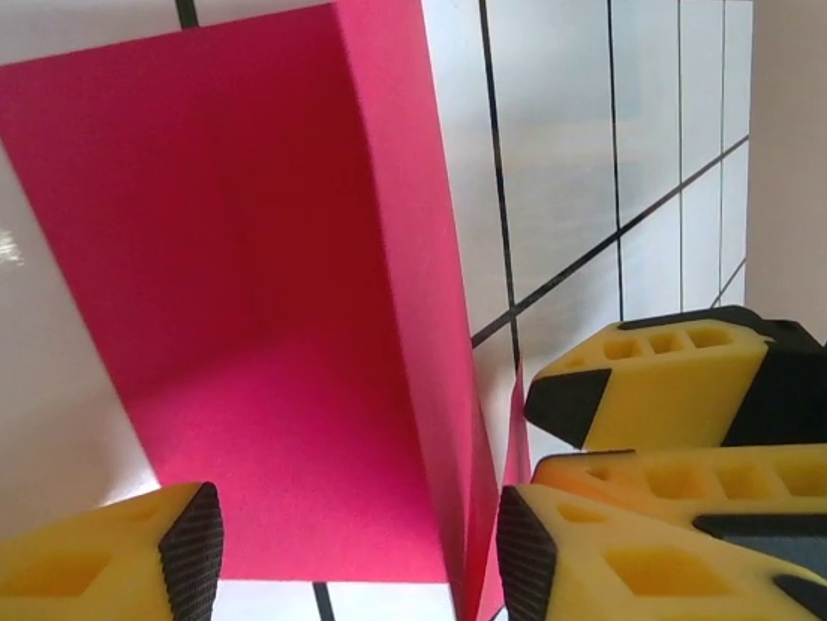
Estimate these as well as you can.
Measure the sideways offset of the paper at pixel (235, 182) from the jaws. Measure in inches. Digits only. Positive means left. 0.9
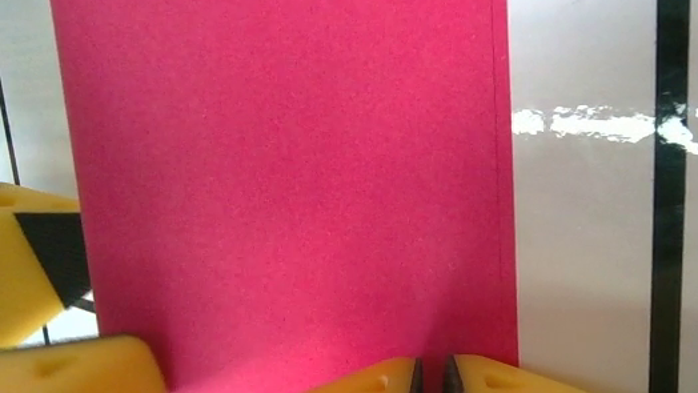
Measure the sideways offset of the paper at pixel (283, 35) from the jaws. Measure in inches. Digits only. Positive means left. 1.0
